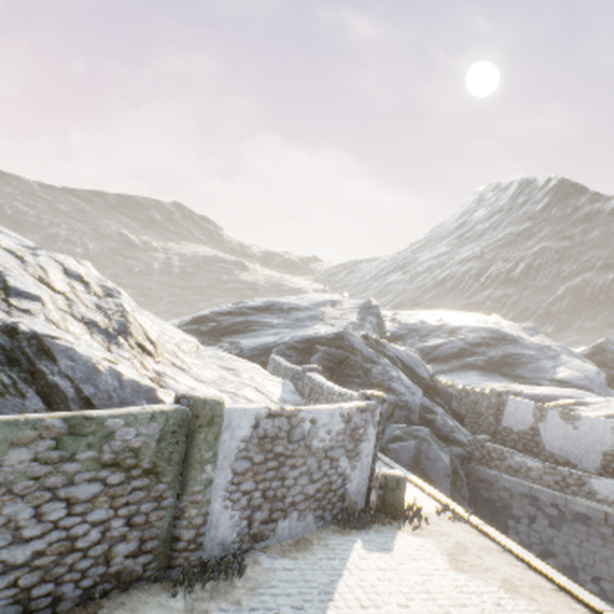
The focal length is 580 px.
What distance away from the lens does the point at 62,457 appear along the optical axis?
27.7ft

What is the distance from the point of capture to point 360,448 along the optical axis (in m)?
14.4

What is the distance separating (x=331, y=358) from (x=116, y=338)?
1045 centimetres

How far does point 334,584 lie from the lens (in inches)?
418

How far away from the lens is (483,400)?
24.8 m

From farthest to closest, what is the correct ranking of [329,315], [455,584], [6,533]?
[329,315]
[455,584]
[6,533]

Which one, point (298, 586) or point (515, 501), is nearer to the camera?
point (298, 586)

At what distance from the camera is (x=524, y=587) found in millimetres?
11510

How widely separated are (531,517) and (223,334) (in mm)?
19029

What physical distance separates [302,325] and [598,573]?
18.2m

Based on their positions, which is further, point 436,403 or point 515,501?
point 436,403

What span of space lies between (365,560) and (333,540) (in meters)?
1.11

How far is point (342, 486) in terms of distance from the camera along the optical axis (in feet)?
45.8

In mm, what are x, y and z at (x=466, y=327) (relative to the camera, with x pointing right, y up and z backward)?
(10559, -1522, -37046)

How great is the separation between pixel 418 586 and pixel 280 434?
13.4 ft

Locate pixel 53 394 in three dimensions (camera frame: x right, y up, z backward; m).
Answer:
(-4.61, -1.67, -10.92)

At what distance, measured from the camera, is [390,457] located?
872 inches

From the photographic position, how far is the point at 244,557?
11.3 metres

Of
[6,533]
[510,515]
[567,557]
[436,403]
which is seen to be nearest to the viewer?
[6,533]

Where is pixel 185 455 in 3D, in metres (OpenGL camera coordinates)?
(-2.08, -2.64, -10.08)

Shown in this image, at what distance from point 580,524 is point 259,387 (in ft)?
40.8

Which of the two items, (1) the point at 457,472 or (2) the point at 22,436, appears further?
(1) the point at 457,472

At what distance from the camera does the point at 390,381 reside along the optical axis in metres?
24.3
